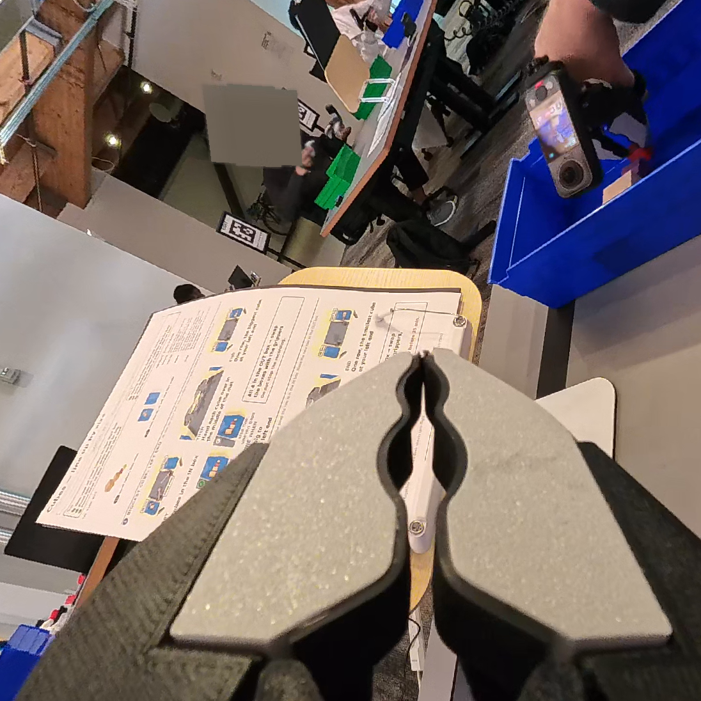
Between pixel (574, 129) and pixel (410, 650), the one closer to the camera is pixel (574, 129).
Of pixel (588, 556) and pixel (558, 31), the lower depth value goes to pixel (588, 556).
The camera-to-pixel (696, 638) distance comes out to 54 millimetres.
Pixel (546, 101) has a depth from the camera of 490 millimetres.
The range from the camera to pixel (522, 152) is 2720 millimetres.
